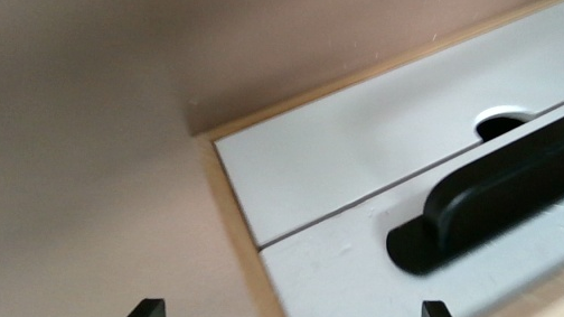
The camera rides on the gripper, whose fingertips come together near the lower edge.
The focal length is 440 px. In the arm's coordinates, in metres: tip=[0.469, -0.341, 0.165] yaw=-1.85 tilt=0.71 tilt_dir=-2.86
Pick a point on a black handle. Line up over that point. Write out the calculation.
Black handle: pixel (543, 175)
Going straight down, the gripper lands at: (199, 102)
Error right in the image: about 0.146 m
Error up in the image: about -0.003 m
Image right, in the arm's axes = (cos(yaw), sin(yaw)) = (cos(-1.85), sin(-1.85)) = (-0.276, -0.961)
Image up, in the arm's axes = (-sin(yaw), cos(yaw)) = (0.961, -0.276)
Move = error right * image right + error up * image up = 0.146 * (-0.276, -0.961) + (-0.003) * (0.961, -0.276) = (-0.043, -0.139) m
Goal = tip + move = (0.469, -0.341) + (-0.043, -0.139) = (0.426, -0.480) m
Length of the move = sqrt((-0.043)^2 + (-0.139)^2) = 0.145 m
Lined up already (within 0.02 m)? 0.145 >= 0.02, so no
